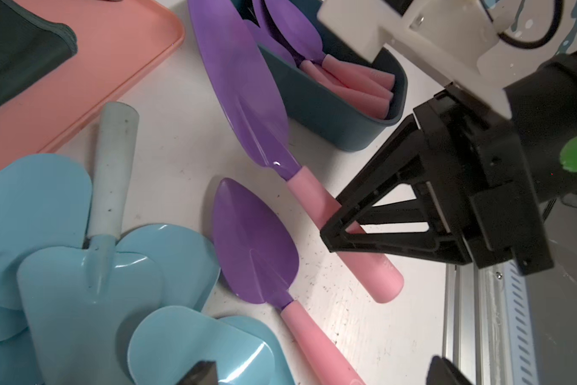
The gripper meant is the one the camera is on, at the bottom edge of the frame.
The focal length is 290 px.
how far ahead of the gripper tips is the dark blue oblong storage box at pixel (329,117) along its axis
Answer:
About 266 millimeters along the axis.
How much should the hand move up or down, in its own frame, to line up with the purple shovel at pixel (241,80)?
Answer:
In the gripper's own frame, the vertical correction needed to align with the purple shovel at pixel (241,80) is 75 millimeters up.
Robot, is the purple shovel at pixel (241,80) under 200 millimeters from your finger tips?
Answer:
Yes
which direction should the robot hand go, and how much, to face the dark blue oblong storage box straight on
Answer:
7 millimeters right and 28 millimeters up should do it.
